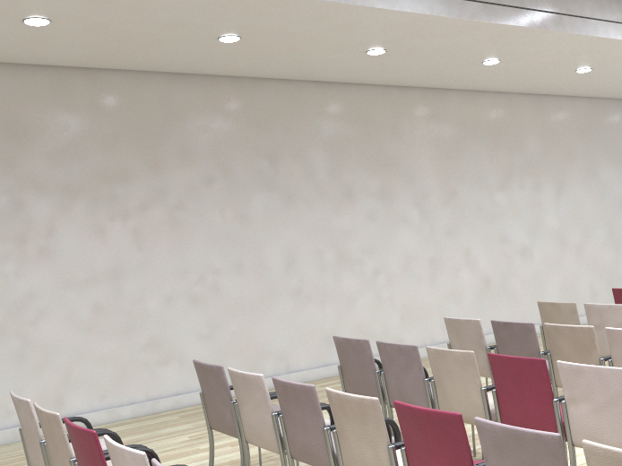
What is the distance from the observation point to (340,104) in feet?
31.7

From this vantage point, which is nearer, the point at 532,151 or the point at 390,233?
the point at 390,233

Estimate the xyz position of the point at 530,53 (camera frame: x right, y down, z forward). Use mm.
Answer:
(2404, -1970, 8688)

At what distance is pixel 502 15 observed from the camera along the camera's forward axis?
7299 mm

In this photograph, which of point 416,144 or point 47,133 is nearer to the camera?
point 47,133

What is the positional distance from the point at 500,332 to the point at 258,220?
3408mm

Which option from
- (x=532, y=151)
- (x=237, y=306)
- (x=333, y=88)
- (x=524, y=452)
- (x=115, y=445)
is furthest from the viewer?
(x=532, y=151)

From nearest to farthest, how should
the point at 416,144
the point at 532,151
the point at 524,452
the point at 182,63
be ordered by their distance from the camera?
the point at 524,452 < the point at 182,63 < the point at 416,144 < the point at 532,151

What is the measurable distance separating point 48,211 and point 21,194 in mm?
302

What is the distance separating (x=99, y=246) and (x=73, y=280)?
41cm

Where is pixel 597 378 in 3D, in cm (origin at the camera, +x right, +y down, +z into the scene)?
(155, 79, 427)

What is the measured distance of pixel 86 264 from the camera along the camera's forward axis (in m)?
7.84

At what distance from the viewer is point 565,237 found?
1194 centimetres

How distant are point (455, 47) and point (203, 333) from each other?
3.99 meters

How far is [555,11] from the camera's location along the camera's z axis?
7724 millimetres

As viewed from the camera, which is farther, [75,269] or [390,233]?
[390,233]

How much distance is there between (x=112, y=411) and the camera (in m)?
7.86

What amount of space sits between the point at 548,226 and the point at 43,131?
7386mm

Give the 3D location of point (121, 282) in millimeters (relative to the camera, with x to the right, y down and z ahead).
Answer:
(-1904, 501, 8028)

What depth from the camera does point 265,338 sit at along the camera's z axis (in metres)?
8.94

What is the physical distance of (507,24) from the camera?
733 cm

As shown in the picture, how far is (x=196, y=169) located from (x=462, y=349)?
3.47 m

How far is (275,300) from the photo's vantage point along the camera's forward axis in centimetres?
904
